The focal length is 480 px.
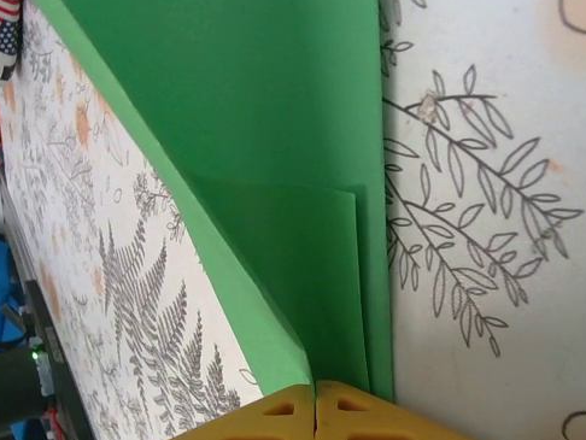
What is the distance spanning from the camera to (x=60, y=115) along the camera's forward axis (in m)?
0.271

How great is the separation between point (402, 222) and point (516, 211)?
2.0 centimetres

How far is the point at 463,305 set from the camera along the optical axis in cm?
6.9

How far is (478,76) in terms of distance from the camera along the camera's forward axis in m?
0.062

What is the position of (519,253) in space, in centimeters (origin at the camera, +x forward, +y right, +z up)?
(6.1, 3.0, -0.4)

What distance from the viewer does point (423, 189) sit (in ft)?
0.236

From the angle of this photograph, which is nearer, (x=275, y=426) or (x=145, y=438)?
(x=275, y=426)

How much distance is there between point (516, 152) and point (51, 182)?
1.072ft

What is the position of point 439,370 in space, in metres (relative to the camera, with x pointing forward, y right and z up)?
(0.074, 0.023, -0.024)

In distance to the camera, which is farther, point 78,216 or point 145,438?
point 78,216

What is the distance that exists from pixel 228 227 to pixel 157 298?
4.00 inches

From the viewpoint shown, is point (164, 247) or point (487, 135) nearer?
point (487, 135)

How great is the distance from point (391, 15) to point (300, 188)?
32 mm

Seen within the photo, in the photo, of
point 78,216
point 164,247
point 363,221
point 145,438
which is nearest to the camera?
point 363,221

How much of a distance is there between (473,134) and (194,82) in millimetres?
51

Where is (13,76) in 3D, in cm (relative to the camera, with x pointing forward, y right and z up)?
(39.1, -22.3, 11.5)

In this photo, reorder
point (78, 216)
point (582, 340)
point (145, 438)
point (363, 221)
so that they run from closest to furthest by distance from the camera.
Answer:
point (582, 340) < point (363, 221) < point (145, 438) < point (78, 216)

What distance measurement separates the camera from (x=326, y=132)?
3.20 inches

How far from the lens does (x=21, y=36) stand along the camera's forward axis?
0.330 metres

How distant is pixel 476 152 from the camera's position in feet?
0.209

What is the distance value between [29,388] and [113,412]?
0.162 meters

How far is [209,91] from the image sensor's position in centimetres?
8.8

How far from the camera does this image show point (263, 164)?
8.8cm
